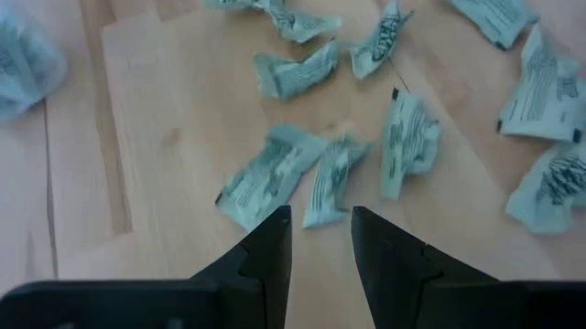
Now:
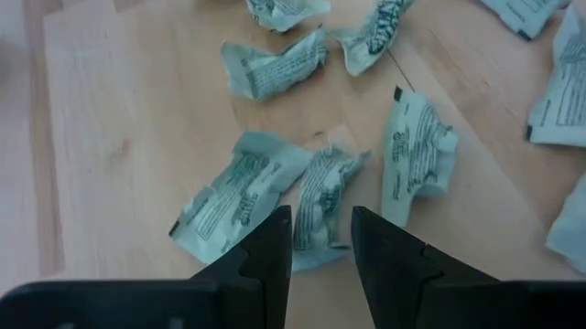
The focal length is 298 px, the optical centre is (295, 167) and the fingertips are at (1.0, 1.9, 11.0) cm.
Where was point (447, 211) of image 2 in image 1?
[430, 185]
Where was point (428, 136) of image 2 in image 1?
[417, 128]
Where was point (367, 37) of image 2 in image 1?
[371, 46]
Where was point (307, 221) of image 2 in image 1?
[322, 192]
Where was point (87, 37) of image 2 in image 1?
[138, 46]
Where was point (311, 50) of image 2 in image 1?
[325, 58]
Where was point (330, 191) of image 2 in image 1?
[340, 169]
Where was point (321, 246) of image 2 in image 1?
[329, 208]
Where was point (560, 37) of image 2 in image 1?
[528, 48]
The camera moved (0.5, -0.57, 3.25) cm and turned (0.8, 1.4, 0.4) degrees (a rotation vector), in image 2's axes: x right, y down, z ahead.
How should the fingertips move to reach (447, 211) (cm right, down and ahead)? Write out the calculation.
Same point in image 1: (430, 185)
Lens distortion: small
Without the rotation = (430, 185) rotated by (-0.8, -1.4, -0.4) degrees = (422, 188)
Shift in x = 422 − 447 = -25 px
Pixels from centre = 422 − 295 = 127 px
Depth = (focal length × move right − pixels from centre × move ahead) ÷ shift = (298 × 0.5 − 127 × 3.25) ÷ (-25) = (149 − 412.75) ÷ (-25) = -263.75 ÷ (-25) = 10.6 cm
Right of the camera = (x − centre x) × depth ÷ focal length = (447 − 295) × 10.6 ÷ 298 = 5.4 cm
Down from the camera = (y − centre y) × depth ÷ focal length = (211 − 167) × 10.6 ÷ 298 = 1.6 cm
Offset = (right, down, depth) − fingertips = (5.4, 1.6, 10.6) − (1.0, 1.9, 11.0) = (4.4, -0.3, -0.4) cm
Would the fingertips close on that exact spot? maybe
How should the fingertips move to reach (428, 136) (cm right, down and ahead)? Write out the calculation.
Same point in image 1: (417, 128)
Lens distortion: small
Without the rotation = (417, 128) rotated by (-0.8, -1.4, -0.4) degrees = (408, 132)
Shift in x = 408 − 428 = -20 px
Pixels from centre = 408 − 295 = 113 px
Depth = (focal length × move right − pixels from centre × move ahead) ÷ shift = (298 × 0.5 − 113 × 3.25) ÷ (-20) = (149 − 367.25) ÷ (-20) = -218.25 ÷ (-20) = 10.9 cm
Right of the camera = (x − centre x) × depth ÷ focal length = (428 − 295) × 10.9 ÷ 298 = 4.9 cm
Down from the camera = (y − centre y) × depth ÷ focal length = (136 − 167) × 10.9 ÷ 298 = -1.1 cm
Offset = (right, down, depth) − fingertips = (4.9, -1.1, 10.9) − (1.0, 1.9, 11.0) = (3.9, -3.0, -0.1) cm
Would the fingertips close on that exact spot? no
